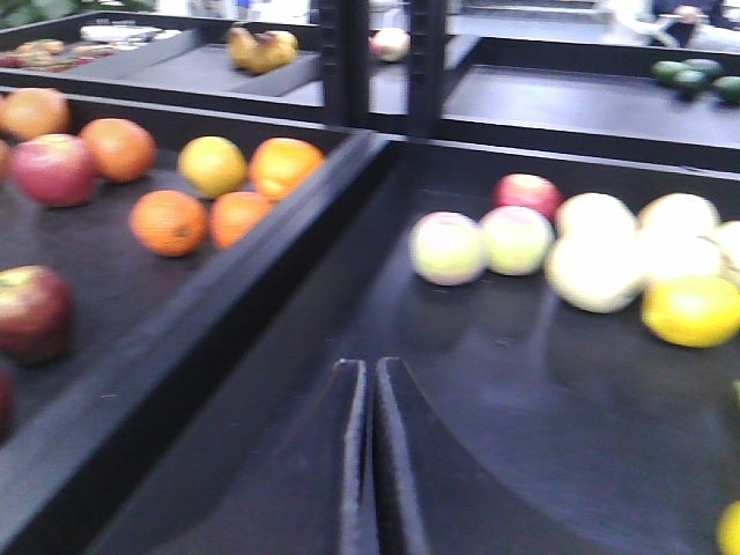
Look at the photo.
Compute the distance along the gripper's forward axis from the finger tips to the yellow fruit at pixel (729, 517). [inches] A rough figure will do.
about 6 in
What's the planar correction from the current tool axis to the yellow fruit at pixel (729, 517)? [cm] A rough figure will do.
right: 22 cm, down: 20 cm
